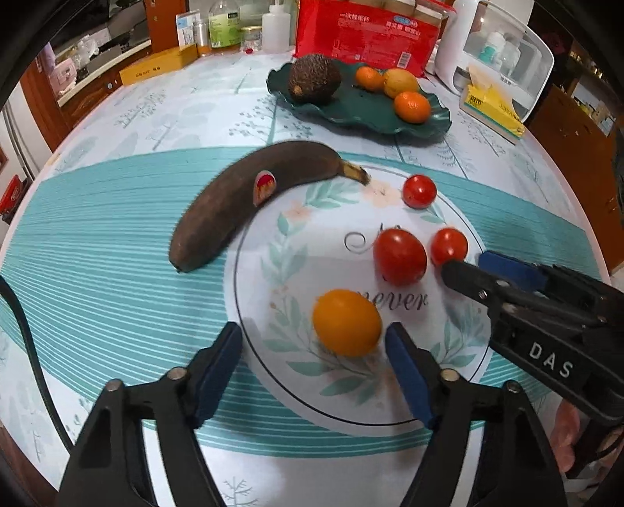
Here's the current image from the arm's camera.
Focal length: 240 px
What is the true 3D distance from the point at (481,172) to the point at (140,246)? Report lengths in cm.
35.0
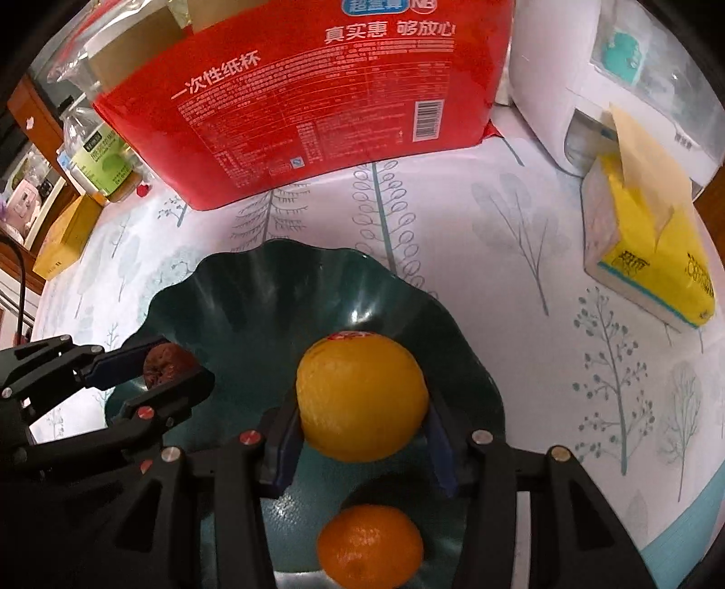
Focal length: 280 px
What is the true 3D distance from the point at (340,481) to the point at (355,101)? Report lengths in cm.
21.5
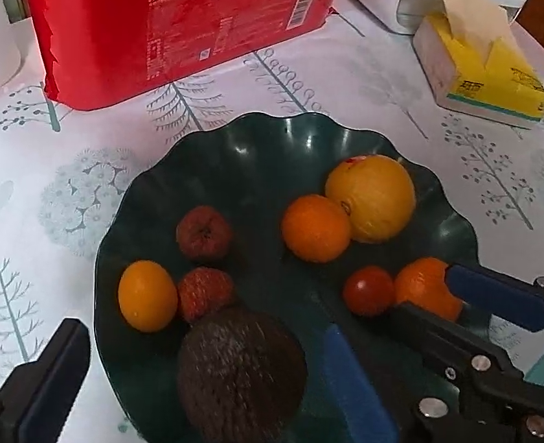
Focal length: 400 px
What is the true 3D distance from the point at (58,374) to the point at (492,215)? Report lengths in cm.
32.6
